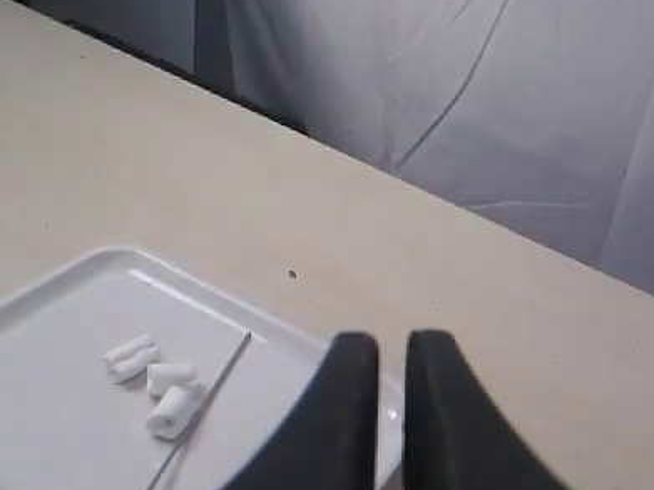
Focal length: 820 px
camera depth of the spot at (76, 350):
20.7 inches.
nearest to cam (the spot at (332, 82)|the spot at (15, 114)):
The spot at (15, 114).
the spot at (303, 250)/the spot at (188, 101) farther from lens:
The spot at (188, 101).
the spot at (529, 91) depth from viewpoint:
29.5 inches.
